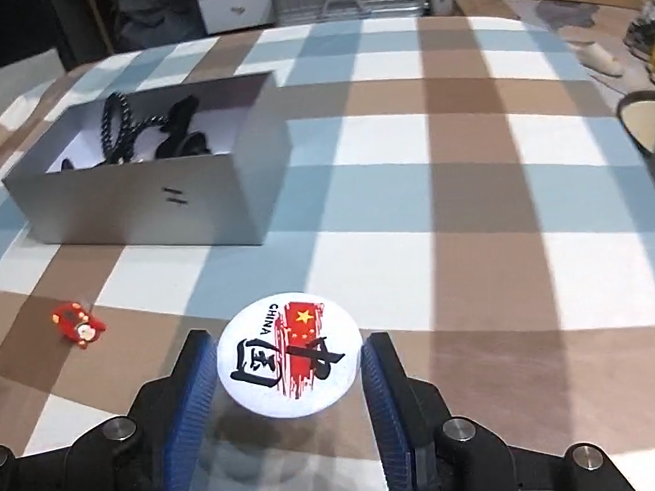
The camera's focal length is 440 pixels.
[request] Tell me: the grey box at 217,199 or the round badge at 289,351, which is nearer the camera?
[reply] the round badge
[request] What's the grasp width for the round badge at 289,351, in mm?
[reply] approx. 38 mm
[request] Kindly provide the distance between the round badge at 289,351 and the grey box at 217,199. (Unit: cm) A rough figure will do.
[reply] approx. 13 cm
